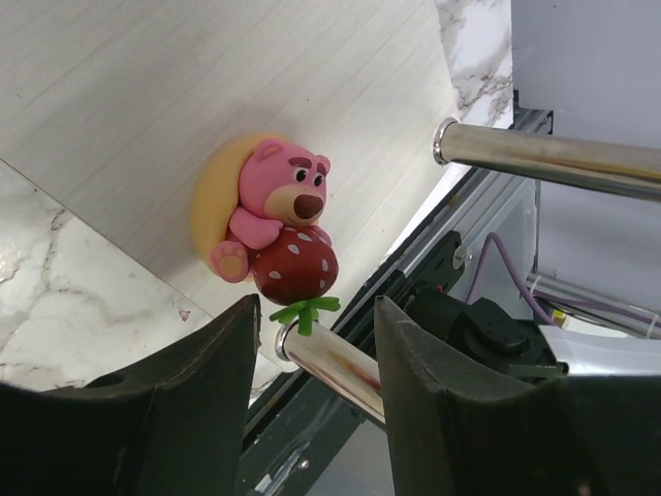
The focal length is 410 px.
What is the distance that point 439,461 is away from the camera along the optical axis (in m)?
0.062

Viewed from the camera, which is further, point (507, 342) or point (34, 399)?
point (507, 342)

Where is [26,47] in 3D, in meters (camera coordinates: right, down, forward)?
(-0.083, -0.056, 0.109)

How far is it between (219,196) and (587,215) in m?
0.596

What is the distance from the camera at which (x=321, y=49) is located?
17.6 cm

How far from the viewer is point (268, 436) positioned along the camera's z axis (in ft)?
1.125

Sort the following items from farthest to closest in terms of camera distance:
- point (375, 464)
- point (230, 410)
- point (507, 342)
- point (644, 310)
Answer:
point (644, 310) > point (375, 464) > point (507, 342) > point (230, 410)

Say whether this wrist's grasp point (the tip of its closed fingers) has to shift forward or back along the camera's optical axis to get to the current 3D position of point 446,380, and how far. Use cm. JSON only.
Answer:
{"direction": "back", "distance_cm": 7.7}

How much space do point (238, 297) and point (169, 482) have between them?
11.9 centimetres

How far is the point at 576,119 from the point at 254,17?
1.609 feet

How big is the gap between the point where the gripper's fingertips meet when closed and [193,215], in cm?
5.8

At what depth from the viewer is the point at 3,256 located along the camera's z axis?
0.173m

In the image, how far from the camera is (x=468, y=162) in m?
0.256

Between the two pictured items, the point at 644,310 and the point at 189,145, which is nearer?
the point at 189,145

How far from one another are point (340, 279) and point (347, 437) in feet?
0.871

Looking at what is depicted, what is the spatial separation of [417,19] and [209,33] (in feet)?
0.400

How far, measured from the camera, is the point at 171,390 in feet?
0.221

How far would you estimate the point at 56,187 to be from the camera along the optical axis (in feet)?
0.405

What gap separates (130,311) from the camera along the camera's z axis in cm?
22.1

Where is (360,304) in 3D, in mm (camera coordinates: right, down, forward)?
(27, 49, 389)

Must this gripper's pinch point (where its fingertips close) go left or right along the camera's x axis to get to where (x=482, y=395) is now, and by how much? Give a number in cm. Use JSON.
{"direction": "right", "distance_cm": 3.0}

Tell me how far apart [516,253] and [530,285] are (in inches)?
4.24

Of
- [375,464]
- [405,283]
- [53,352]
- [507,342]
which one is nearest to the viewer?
[53,352]

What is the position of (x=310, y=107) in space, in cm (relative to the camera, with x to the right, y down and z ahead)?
(-1.0, -6.5, 18.1)

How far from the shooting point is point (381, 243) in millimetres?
255

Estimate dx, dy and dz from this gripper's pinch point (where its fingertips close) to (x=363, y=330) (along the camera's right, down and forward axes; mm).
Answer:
(35, 55, 236)
